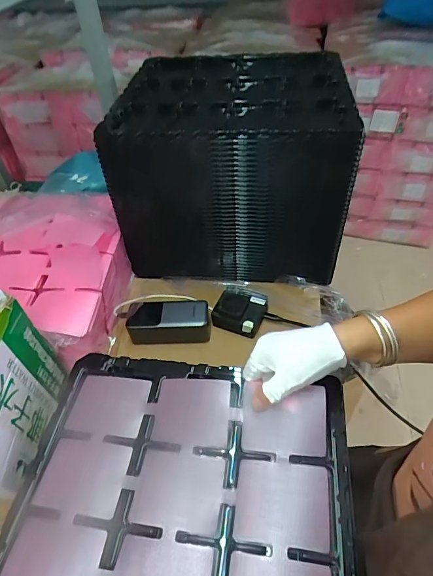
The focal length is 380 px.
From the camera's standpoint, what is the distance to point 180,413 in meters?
0.439

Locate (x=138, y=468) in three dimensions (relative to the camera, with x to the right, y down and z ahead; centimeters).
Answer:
(-8.4, 19.5, 40.9)

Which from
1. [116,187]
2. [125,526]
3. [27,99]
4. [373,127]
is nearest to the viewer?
[125,526]

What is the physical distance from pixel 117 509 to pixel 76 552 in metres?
0.048

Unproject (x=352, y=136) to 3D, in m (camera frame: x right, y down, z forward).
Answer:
(0.182, -0.204, 0.506)

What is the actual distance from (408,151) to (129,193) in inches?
63.48

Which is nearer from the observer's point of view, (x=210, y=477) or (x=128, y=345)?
(x=210, y=477)

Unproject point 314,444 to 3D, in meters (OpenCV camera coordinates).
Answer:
(0.104, 0.166, 0.400)

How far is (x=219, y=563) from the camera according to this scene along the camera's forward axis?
0.346 meters

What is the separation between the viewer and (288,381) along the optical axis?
391mm

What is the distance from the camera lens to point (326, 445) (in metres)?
0.400

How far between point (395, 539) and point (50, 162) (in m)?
1.772

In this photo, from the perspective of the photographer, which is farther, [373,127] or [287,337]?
[373,127]

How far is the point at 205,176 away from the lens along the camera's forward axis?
56.3cm

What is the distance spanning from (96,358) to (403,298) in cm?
199.7

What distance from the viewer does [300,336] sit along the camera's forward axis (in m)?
0.411

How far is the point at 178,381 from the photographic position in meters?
0.456

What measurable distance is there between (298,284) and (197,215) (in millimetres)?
216

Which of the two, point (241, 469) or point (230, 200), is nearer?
point (241, 469)

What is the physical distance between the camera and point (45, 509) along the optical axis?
15.00 inches

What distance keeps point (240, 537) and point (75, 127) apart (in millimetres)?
1574

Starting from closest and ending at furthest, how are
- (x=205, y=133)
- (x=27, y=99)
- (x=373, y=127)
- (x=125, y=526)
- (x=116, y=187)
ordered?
(x=125, y=526) < (x=205, y=133) < (x=116, y=187) < (x=27, y=99) < (x=373, y=127)

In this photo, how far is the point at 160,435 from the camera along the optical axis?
1.416 ft
